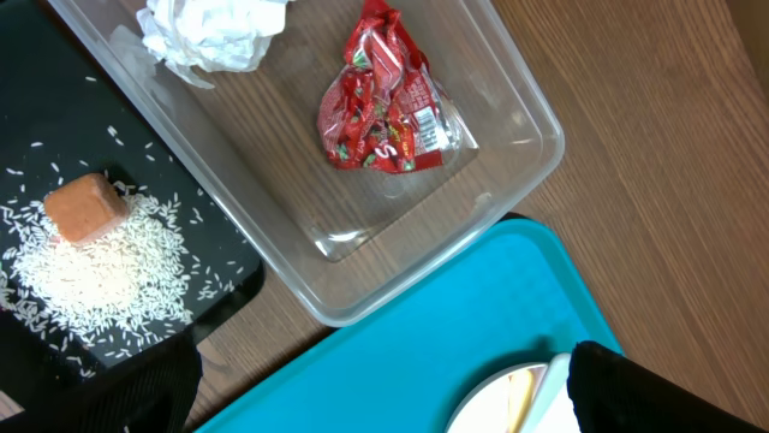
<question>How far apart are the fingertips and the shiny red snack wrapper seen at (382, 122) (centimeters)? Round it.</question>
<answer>22 centimeters</answer>
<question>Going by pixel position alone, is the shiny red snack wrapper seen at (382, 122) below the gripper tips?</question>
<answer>no</answer>
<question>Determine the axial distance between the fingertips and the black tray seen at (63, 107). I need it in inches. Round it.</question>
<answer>8 inches</answer>
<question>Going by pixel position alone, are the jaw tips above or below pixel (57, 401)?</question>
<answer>above</answer>
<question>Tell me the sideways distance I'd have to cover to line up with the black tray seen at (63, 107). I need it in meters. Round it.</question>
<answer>left: 0.23 meters</answer>
